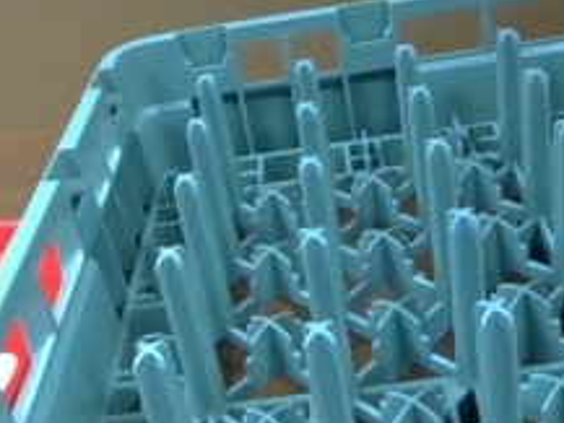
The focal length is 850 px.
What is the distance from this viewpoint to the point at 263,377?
0.359m

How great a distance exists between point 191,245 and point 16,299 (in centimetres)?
8.7

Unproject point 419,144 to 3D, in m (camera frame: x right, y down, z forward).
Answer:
(0.076, -0.038, 0.467)

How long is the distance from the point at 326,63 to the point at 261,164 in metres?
0.072

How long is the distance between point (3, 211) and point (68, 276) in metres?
0.215

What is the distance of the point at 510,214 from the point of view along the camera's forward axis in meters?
0.429

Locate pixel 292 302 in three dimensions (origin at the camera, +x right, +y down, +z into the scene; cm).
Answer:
(0.5, 4.2, 40.5)

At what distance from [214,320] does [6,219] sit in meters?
0.213

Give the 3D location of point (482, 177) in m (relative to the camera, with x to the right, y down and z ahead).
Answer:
(0.103, -0.018, 0.435)

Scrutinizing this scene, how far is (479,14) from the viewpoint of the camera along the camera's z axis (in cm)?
47.3

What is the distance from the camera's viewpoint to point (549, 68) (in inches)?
19.03

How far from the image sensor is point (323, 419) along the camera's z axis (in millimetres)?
297

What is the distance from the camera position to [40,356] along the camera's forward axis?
1.020ft

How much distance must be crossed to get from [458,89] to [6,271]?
0.290m

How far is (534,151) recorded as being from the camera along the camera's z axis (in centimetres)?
41.1

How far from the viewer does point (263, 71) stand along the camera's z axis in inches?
19.46

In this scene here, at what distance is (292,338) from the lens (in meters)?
0.354

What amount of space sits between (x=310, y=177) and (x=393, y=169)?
0.269 feet
